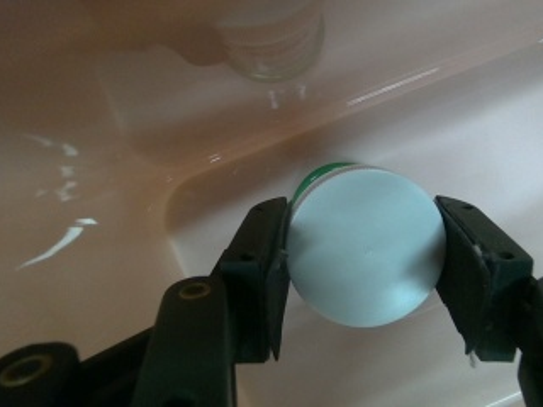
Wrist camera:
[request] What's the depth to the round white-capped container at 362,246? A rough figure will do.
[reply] 0.09 m
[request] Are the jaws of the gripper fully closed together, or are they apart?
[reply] The jaws are apart, with a round object between them.
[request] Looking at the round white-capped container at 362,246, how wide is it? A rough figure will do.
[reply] 0.04 m
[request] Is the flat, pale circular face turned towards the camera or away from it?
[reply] The flat, pale circular face is turned towards the camera.
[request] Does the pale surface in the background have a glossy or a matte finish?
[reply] The pale surface has a glossy finish with bright reflections.
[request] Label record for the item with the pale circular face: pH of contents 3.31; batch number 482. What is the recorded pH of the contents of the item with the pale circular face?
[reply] The recorded pH of the contents is 3.31.
